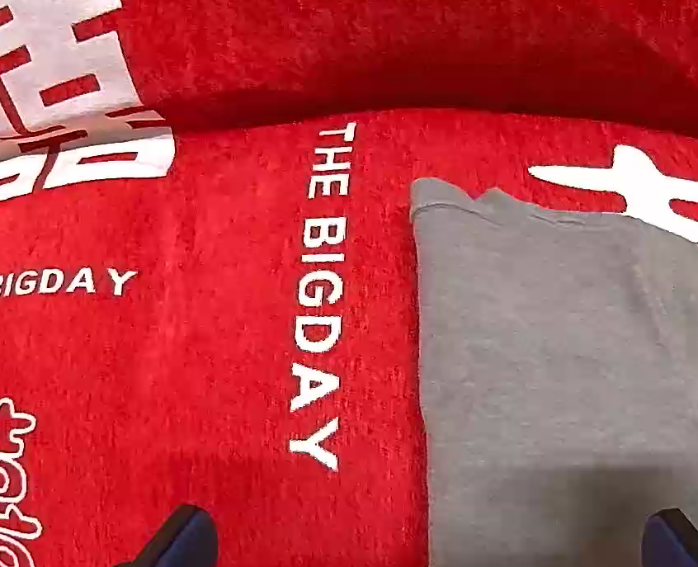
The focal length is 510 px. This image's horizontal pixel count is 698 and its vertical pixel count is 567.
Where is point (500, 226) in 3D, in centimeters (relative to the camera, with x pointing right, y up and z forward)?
(10.4, 4.1, 34.5)

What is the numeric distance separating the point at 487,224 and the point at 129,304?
12.74 inches

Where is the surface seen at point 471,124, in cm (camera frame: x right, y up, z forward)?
(10.6, 14.7, 44.0)

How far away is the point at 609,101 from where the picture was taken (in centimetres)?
39.6

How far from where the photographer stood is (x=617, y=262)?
31.1 cm

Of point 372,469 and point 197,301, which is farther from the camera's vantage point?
point 197,301

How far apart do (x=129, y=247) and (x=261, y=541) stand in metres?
0.306

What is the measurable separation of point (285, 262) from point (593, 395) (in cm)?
25.5

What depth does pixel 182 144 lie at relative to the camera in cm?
52.2

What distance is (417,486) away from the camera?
0.313m

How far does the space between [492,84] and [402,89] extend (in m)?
0.080

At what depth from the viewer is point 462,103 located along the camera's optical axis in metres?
0.442

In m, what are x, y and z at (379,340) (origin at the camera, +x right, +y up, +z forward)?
(0.022, -0.041, 0.363)

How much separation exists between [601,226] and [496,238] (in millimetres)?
79

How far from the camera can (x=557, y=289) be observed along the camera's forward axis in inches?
12.16

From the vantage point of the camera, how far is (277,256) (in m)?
0.418

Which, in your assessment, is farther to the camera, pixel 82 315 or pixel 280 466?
pixel 82 315

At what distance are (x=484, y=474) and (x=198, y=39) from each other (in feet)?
1.388

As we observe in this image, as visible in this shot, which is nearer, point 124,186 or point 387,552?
point 387,552

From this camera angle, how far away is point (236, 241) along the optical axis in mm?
440

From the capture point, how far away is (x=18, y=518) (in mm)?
372

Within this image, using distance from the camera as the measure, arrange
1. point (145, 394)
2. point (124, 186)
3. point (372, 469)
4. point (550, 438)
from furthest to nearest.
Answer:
point (124, 186)
point (145, 394)
point (372, 469)
point (550, 438)

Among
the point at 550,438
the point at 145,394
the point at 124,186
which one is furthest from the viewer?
the point at 124,186
